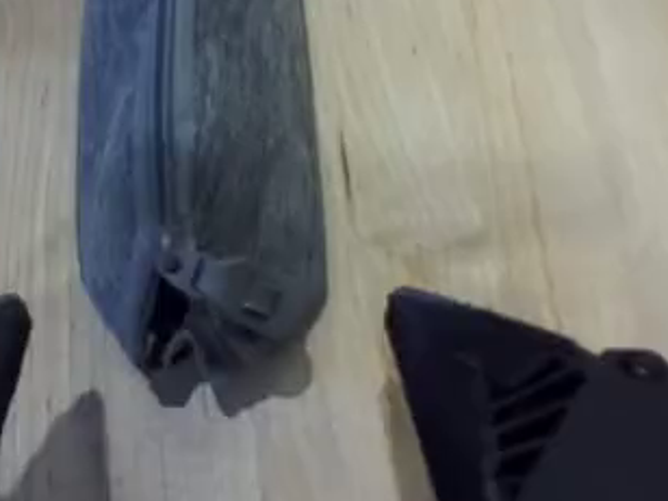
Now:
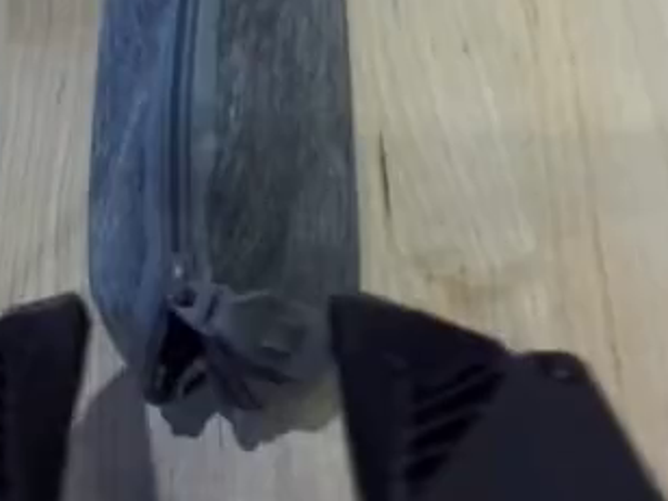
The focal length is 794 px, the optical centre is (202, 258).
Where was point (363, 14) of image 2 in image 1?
[320, 22]
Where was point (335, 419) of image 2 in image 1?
[316, 387]
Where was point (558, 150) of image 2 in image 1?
[500, 139]
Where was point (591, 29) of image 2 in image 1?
[525, 31]
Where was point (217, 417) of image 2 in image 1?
[202, 386]
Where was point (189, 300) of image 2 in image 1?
[177, 267]
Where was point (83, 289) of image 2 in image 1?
[72, 278]
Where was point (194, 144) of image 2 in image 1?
[176, 128]
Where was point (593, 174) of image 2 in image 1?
[531, 160]
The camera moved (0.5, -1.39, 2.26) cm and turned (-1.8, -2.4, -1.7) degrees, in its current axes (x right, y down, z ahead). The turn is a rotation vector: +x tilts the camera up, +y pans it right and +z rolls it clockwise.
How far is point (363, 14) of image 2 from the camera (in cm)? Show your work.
Match in image 1: (320, 22)
Lens distortion: small
Without the rotation = (320, 22) rotated by (1.8, 2.4, 1.7) degrees = (363, -3)
Disparity in y = -3 − 14 = -17 px
Pixels from centre = -3 − 258 = -261 px
Depth = (focal length × move down − pixels from centre × move ahead) ÷ disparity = (794 × (-1.39) − (-261) × 2.26) ÷ (-17) = (-1103.66 − (-589.86)) ÷ (-17) = -513.8 ÷ (-17) = 30.2 cm
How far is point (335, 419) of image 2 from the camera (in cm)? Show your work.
Match in image 1: (316, 387)
Lens distortion: small
Without the rotation = (316, 387) rotated by (1.8, 2.4, 1.7) degrees = (346, 366)
Disparity in y = 366 − 419 = -53 px
Pixels from centre = 366 − 258 = 108 px
Depth = (focal length × move down − pixels from centre × move ahead) ÷ disparity = (794 × (-1.39) − 108 × 2.26) ÷ (-53) = (-1103.66 − 244.08) ÷ (-53) = -1347.74 ÷ (-53) = 25.4 cm
